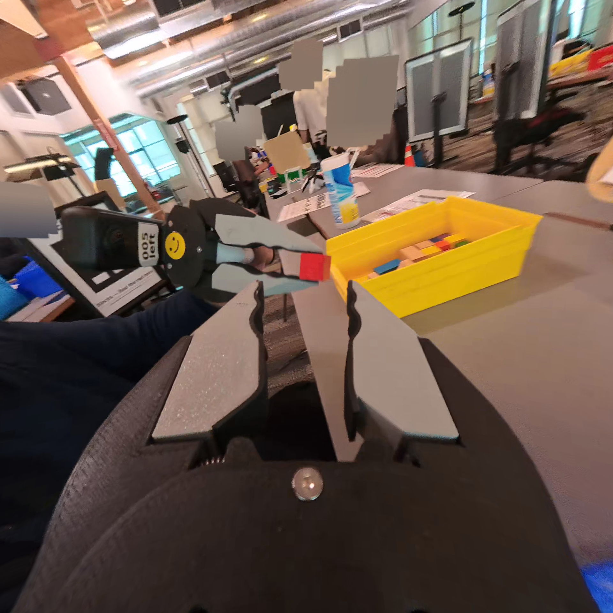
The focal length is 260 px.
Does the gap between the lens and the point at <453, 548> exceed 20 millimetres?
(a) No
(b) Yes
b
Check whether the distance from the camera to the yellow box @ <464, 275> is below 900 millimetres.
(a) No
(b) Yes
b
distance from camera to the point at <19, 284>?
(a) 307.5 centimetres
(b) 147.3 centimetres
b
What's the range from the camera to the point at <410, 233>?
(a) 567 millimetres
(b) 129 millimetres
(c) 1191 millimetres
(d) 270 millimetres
a
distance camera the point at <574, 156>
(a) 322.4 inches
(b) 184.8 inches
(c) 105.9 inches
c
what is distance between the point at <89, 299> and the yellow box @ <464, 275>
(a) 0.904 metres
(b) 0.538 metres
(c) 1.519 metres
a
